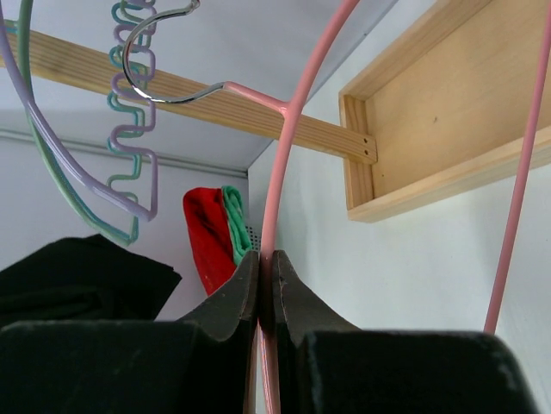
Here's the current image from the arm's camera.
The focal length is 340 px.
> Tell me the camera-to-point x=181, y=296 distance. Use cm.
97.3 cm.
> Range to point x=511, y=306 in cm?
34.8 cm.
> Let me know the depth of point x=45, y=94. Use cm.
77.1 cm.
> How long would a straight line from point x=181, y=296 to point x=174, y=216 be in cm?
23.8 cm.
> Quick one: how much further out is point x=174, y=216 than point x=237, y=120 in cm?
58.6 cm.
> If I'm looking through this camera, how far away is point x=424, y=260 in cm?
45.2 cm.
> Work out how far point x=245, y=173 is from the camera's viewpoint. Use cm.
116.9 cm.
